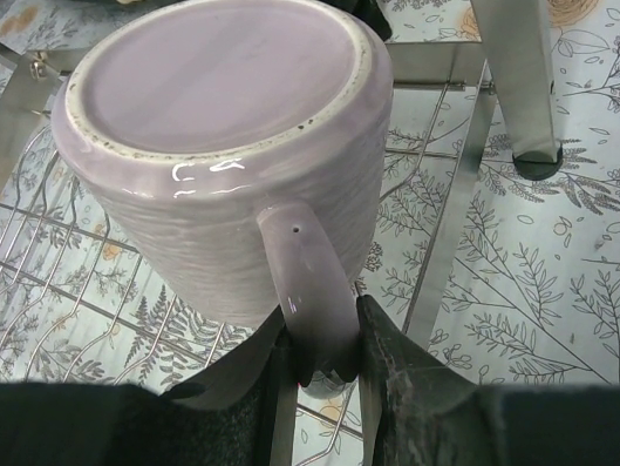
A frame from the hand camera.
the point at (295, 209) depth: 0.107 metres
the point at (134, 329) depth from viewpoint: 0.323 metres
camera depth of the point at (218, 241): 0.113 metres
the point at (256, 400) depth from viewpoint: 0.073 metres
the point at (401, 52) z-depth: 0.258 metres
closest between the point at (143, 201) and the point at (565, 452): the point at (565, 452)
